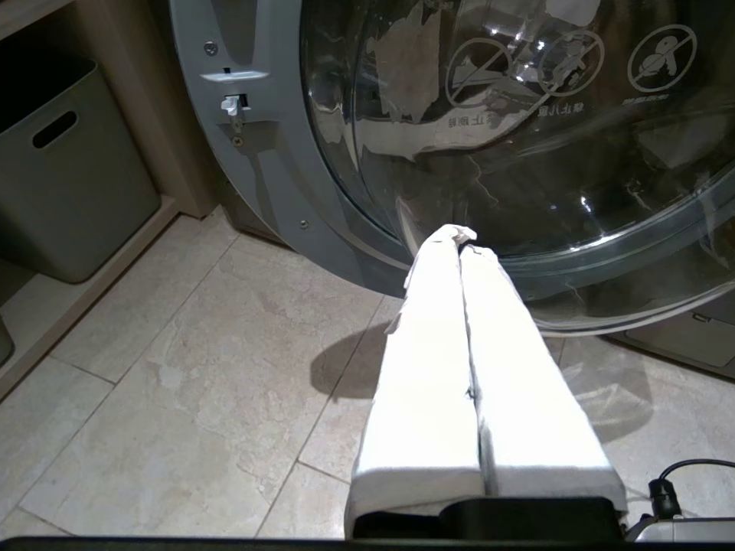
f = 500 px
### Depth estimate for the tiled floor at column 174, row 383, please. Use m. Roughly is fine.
0.89 m or so.

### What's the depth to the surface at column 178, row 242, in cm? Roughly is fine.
110 cm.

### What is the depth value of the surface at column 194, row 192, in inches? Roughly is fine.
Close to 42 in.

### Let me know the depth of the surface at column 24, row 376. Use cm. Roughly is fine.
92 cm or so.

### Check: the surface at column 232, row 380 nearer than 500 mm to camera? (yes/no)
no

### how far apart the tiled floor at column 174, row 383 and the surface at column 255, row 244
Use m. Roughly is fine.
roughly 0.34 m

